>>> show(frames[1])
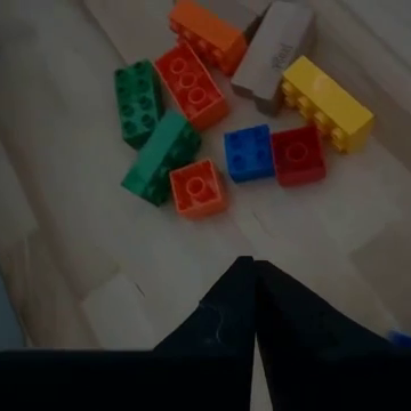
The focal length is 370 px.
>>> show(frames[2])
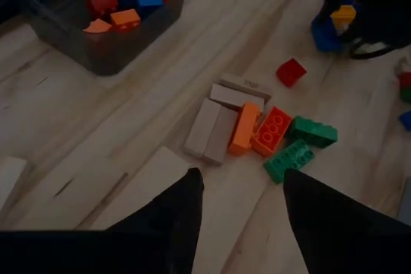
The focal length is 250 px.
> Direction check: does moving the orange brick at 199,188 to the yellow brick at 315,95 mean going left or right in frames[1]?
right
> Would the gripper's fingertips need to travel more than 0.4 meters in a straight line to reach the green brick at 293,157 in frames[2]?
no
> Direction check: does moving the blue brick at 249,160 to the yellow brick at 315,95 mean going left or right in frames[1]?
right
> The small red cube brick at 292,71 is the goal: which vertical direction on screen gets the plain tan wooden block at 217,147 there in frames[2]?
up
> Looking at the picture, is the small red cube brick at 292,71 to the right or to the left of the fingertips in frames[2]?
right
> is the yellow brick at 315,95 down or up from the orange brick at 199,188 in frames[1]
up
